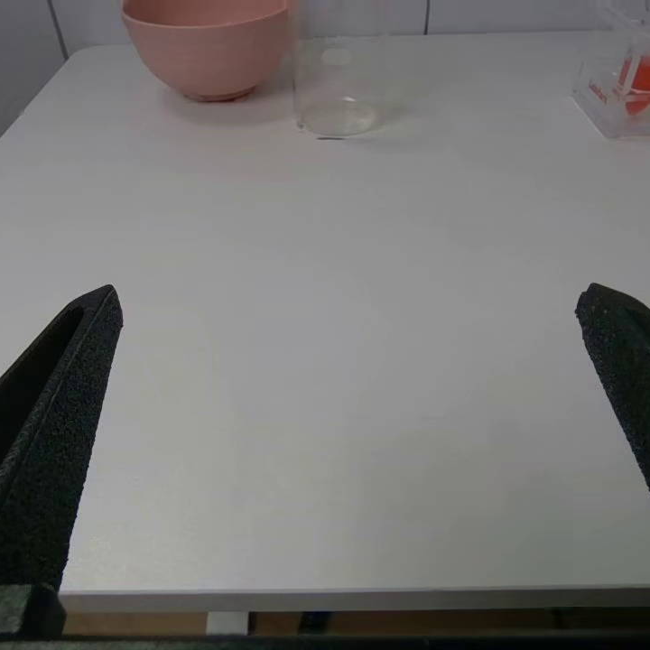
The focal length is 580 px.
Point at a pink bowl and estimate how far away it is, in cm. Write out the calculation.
Location: (210, 43)
Endpoints: (138, 50), (287, 50)
Size in the image = 287 - 138 = 149 px
True size ≈ 12.3 cm
Distance = focal length × true size / size in the image = 580 × 12.3 / 149 = 47.9 cm
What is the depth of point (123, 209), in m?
0.395
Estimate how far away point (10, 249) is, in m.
0.371
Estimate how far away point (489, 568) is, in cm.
21.4
